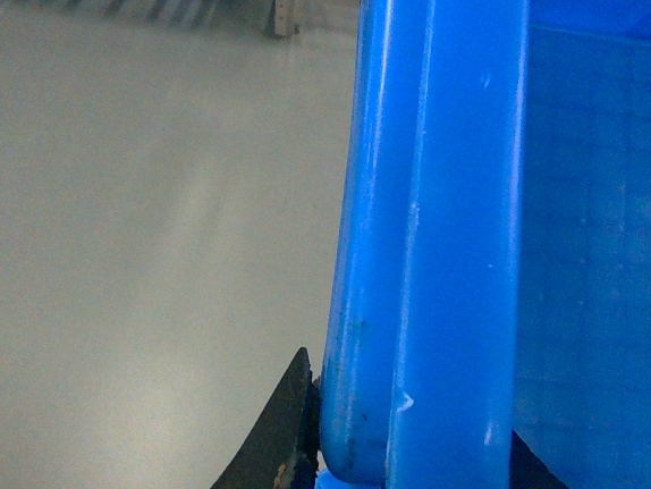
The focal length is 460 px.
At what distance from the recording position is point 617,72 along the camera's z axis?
252mm

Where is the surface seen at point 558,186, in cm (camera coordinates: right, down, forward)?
(12.3, -3.1, 24.0)

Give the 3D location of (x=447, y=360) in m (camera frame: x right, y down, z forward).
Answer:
(0.016, 0.015, 0.060)

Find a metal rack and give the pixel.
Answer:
(287, 3)

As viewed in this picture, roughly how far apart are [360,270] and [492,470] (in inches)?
1.27

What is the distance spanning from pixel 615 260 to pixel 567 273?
0.025 meters

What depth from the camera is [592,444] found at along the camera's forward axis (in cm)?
21.0

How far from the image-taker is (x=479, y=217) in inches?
2.48

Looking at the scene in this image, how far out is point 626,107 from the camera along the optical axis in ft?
0.821

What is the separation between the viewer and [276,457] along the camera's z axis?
2.64 inches

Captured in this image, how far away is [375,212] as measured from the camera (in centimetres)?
6.9

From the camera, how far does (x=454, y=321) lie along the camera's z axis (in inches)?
2.39

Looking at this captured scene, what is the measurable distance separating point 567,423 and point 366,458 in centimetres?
19.4

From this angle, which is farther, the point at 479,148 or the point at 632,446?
the point at 632,446

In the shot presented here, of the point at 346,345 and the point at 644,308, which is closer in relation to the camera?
the point at 346,345

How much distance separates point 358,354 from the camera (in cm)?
6.7

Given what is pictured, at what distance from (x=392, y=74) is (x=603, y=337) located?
0.208 meters
